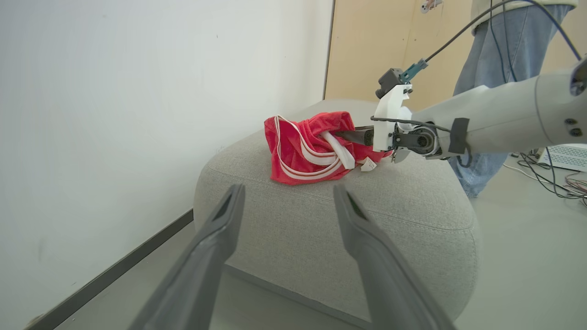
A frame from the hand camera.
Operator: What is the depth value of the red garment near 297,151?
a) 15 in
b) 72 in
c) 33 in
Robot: a) 15 in
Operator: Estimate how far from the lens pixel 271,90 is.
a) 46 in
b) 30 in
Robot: a) 46 in
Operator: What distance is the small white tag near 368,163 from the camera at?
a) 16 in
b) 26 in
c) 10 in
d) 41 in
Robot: a) 16 in
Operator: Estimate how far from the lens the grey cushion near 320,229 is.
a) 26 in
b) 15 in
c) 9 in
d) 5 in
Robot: b) 15 in
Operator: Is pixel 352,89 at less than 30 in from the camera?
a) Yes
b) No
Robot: b) No
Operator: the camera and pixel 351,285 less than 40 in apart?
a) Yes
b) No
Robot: a) Yes
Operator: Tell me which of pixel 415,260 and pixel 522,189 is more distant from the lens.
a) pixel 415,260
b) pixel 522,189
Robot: b) pixel 522,189
